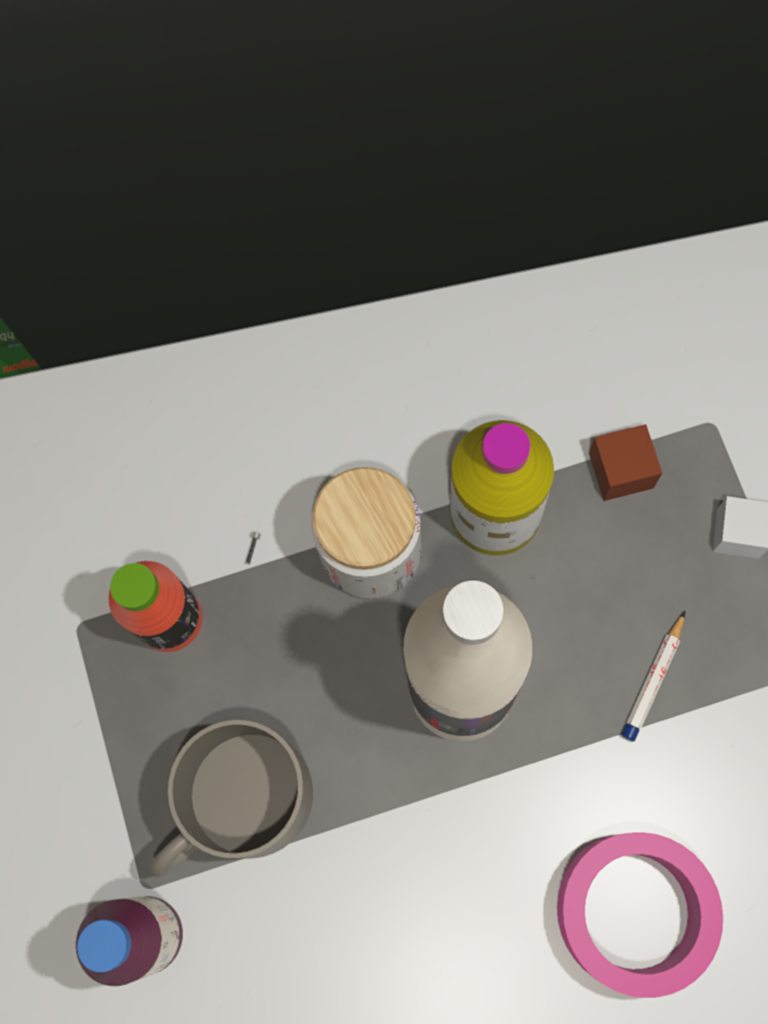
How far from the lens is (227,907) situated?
2.958 feet

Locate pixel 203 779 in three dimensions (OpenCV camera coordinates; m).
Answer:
(-0.130, 0.193, 0.921)

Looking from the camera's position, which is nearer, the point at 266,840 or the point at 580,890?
the point at 580,890

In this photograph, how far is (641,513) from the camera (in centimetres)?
96.4

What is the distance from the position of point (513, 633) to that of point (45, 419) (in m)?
0.461

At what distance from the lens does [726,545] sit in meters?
0.932

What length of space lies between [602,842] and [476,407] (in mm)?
340

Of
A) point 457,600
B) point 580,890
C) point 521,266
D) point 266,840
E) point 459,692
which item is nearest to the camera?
point 457,600

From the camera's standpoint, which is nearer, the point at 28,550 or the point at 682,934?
the point at 682,934

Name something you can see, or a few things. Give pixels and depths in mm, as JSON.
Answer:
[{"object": "pencil", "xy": [653, 682], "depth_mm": 920}, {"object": "bottle", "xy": [466, 660], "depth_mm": 702}]

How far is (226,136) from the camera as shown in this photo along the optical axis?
113.3 centimetres

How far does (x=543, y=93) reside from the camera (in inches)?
46.06

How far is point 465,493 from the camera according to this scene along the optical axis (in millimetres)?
855

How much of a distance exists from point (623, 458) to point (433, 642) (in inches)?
11.29

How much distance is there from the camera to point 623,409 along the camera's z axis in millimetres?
988

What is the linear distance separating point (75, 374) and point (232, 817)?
1.209 feet

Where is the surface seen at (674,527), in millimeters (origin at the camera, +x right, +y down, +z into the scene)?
(218, 12, 960)

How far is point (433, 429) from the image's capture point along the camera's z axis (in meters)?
0.990
